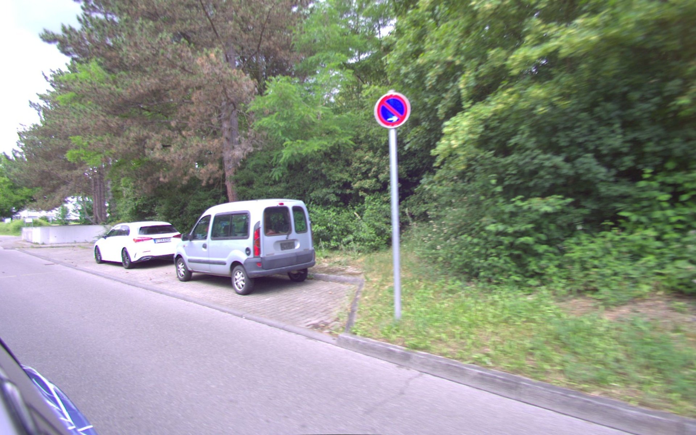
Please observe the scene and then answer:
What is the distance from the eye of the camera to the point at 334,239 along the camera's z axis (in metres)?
11.2

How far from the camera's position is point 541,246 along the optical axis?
4.72 m

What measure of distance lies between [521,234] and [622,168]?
54.1 inches

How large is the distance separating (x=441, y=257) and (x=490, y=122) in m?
3.20

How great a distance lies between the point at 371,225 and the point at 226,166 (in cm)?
861

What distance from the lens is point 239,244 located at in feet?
22.7

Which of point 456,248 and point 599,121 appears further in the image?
point 456,248

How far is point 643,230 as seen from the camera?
446 centimetres

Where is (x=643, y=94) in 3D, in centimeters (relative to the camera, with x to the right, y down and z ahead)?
(333, -131, 401)

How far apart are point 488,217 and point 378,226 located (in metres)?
3.86

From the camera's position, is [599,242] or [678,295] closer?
[678,295]

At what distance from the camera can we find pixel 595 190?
4554mm

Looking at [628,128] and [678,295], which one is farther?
[628,128]

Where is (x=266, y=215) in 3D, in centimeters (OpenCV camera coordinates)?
(-144, -2, 684)

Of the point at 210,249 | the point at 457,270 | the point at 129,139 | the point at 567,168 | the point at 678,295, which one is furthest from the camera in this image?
the point at 129,139

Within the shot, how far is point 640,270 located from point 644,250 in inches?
9.5

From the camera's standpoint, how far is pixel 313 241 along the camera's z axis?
7.65 metres

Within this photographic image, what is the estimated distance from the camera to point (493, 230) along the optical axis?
5.18 meters

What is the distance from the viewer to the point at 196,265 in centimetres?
819

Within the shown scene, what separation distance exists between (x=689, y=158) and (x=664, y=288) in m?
1.45

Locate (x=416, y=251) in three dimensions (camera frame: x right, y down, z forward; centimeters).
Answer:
(173, 79, 844)

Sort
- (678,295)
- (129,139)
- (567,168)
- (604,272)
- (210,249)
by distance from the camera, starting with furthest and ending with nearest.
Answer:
1. (129,139)
2. (210,249)
3. (567,168)
4. (604,272)
5. (678,295)

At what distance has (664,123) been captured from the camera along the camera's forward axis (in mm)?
3983
